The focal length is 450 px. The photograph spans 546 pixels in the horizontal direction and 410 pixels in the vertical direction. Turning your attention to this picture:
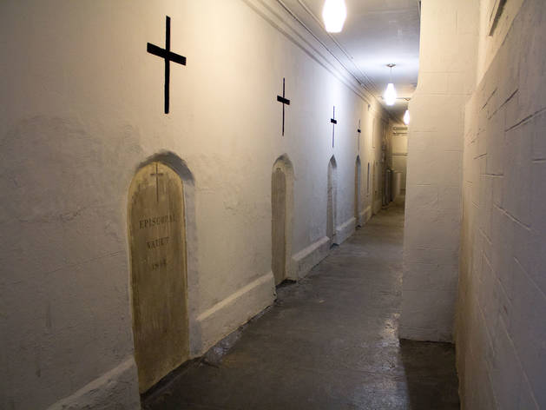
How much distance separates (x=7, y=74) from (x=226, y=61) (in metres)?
2.82

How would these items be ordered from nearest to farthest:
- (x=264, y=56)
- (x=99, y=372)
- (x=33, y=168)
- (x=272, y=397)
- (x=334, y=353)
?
(x=33, y=168) → (x=99, y=372) → (x=272, y=397) → (x=334, y=353) → (x=264, y=56)

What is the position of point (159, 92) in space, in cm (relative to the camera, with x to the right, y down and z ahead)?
(-99, -98, 391)

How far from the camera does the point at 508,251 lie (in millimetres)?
1796

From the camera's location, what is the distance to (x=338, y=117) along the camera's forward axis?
10.5 meters

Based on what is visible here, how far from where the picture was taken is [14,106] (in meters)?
2.64

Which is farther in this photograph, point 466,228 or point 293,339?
point 293,339

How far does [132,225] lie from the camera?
12.4 ft

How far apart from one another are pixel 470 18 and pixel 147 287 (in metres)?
4.39

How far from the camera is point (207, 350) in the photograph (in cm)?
481

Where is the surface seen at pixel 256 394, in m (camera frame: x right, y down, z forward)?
(-0.15, 1.71, 4.06)

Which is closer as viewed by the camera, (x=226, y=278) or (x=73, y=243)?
(x=73, y=243)

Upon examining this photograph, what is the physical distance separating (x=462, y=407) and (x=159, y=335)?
265 cm

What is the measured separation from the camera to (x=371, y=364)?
4667 mm

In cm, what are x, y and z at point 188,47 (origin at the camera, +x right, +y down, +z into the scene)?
(-81, -152, 433)

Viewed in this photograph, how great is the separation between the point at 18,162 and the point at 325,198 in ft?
24.5

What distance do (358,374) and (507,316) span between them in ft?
9.82

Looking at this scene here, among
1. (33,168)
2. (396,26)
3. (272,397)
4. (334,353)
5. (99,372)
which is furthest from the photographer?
(396,26)

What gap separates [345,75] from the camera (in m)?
10.8

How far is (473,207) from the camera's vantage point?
345cm

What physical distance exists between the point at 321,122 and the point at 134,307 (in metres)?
6.13

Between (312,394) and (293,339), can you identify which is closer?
(312,394)

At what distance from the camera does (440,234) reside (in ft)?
17.0
